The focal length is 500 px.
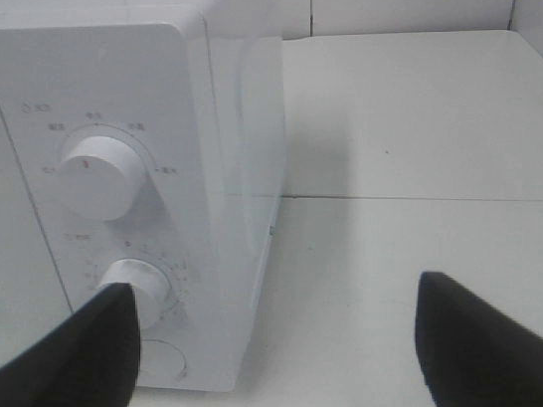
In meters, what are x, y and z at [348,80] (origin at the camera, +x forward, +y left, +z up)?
(0.827, -0.129, 0.207)

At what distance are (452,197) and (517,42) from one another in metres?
0.612

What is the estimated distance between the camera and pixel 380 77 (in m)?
0.840

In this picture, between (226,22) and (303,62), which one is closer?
(226,22)

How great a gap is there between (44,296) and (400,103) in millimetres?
589

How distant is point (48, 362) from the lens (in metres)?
0.079

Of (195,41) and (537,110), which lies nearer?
(195,41)

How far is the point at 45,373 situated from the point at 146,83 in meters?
0.158

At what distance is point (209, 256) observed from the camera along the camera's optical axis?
10.39 inches

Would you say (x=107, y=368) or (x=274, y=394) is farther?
(x=274, y=394)

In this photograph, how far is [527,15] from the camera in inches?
35.62

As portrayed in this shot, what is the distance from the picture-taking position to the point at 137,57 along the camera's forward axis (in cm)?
20.7

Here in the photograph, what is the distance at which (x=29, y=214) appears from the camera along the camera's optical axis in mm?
266

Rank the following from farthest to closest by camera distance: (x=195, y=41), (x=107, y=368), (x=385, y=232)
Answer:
(x=385, y=232), (x=195, y=41), (x=107, y=368)

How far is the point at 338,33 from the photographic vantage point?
3.246ft

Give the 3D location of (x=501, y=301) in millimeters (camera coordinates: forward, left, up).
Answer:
(414, -188, -79)

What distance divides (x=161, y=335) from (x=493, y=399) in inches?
9.47

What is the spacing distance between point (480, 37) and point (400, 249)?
727 mm

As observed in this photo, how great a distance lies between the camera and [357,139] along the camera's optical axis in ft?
2.126

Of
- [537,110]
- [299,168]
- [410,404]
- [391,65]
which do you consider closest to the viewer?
[410,404]

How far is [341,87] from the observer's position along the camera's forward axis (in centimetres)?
80.1

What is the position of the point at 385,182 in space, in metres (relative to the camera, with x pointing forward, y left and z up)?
(0.564, -0.129, 0.024)

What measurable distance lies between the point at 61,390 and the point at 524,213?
0.521 metres
